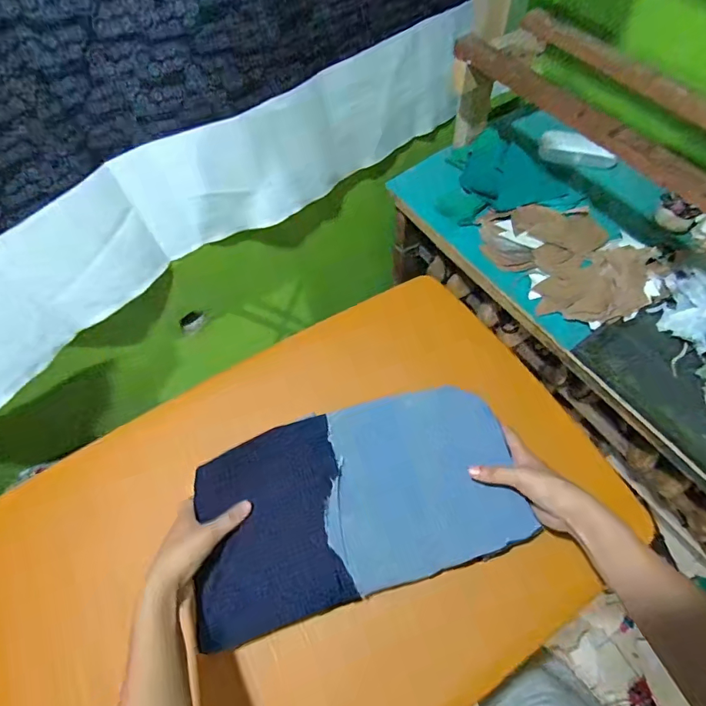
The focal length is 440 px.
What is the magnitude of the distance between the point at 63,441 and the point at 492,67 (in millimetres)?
1193

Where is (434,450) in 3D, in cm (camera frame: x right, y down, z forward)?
(9.6, 11.5, 52.7)

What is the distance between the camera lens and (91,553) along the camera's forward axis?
0.59 meters

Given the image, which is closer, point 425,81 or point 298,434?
point 298,434

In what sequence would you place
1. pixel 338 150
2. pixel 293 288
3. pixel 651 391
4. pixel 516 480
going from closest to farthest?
pixel 516 480
pixel 651 391
pixel 338 150
pixel 293 288

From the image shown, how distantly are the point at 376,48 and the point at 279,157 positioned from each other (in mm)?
238

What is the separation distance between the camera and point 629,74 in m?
0.71

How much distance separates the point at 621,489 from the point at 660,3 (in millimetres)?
882

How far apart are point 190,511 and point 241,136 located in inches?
22.43

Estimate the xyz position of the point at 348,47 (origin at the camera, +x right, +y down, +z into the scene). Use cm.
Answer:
(-0.7, -49.1, 71.3)

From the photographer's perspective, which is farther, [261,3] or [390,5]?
[390,5]

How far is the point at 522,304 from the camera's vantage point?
79.0 centimetres

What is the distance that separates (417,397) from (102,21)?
58.7 centimetres

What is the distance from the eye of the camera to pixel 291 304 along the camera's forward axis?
3.928ft

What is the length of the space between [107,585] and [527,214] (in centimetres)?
92.6

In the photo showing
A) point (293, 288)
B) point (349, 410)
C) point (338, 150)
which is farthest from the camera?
point (293, 288)

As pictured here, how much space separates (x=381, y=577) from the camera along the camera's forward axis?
1.557 feet

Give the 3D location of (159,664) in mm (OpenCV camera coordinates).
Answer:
(-152, 245, 349)

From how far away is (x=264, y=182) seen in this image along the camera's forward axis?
80.5 centimetres

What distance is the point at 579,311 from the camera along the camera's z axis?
749 millimetres

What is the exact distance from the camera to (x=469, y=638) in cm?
58.5

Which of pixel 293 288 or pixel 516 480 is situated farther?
pixel 293 288

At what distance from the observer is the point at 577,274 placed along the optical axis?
0.79m
